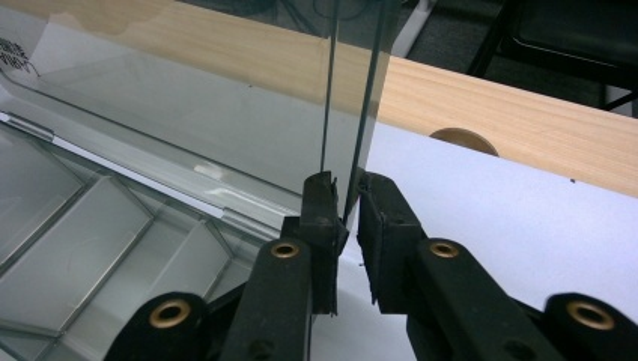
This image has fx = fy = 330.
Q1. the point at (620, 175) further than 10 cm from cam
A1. yes

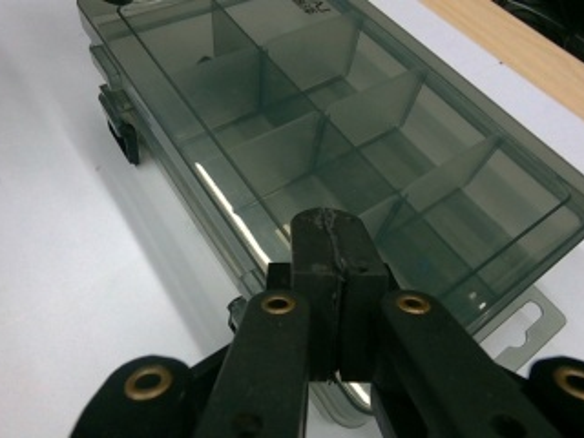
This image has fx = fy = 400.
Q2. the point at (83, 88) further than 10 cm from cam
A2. yes

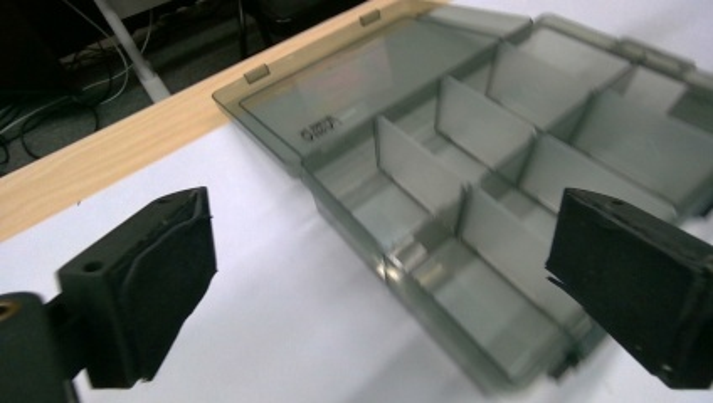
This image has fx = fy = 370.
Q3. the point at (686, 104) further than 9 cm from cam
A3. yes

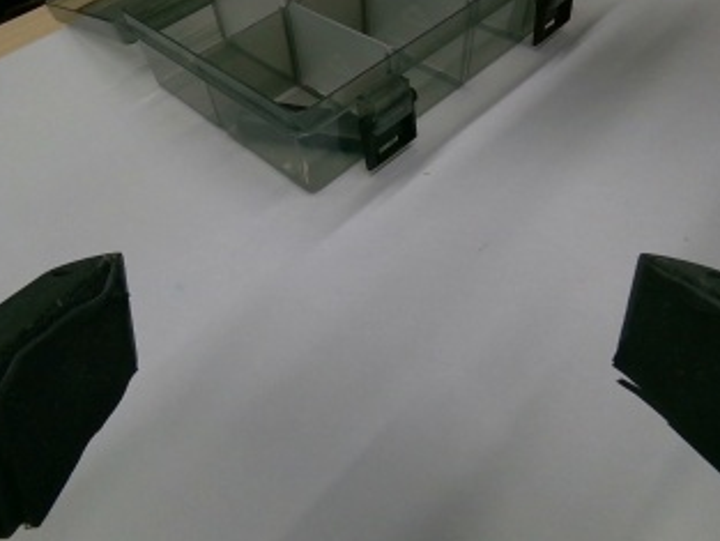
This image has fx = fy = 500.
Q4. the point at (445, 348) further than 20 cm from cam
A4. no

